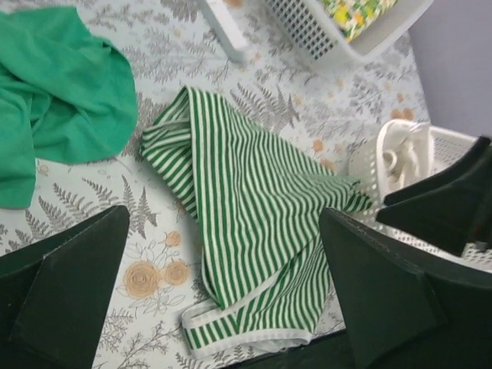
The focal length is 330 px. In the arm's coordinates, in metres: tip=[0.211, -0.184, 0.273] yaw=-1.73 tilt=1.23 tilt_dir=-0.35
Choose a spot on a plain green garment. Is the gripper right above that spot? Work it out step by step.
Plain green garment: at (49, 86)
Spot straight below the gripper: (113, 252)
Offset right in the image ≈ -0.089 m
Offset up in the image ≈ 0.155 m
Image right, in the arm's axes = (cos(yaw), sin(yaw)) = (cos(-1.73), sin(-1.73)) = (-0.159, -0.987)
Image up, in the arm's axes = (-sin(yaw), cos(yaw)) = (0.987, -0.159)
Move = offset right · image right + offset up · image up = -0.089 · (-0.159, -0.987) + 0.155 · (0.987, -0.159) = (0.167, 0.063) m
New position = tip + move = (0.211, -0.184) + (0.167, 0.063) = (0.378, -0.121) m
Length of the move = √(0.167² + 0.063²) = 0.178 m
Lined up (within 0.02 m)? 0.178 ≥ 0.02, so no
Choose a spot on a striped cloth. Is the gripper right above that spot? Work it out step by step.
Striped cloth: at (256, 195)
Spot straight below the gripper: (113, 252)
Offset right in the image ≈ 0.156 m
Offset up in the image ≈ 0.074 m
Image right, in the arm's axes = (cos(yaw), sin(yaw)) = (cos(-1.73), sin(-1.73)) = (-0.159, -0.987)
Image up, in the arm's axes = (-sin(yaw), cos(yaw)) = (0.987, -0.159)
Move = offset right · image right + offset up · image up = 0.156 · (-0.159, -0.987) + 0.074 · (0.987, -0.159) = (0.048, -0.166) m
New position = tip + move = (0.211, -0.184) + (0.048, -0.166) = (0.259, -0.350) m
Length of the move = √(0.048² + (-0.166)²) = 0.173 m
Lined up (within 0.02 m)? 0.173 ≥ 0.02, so no
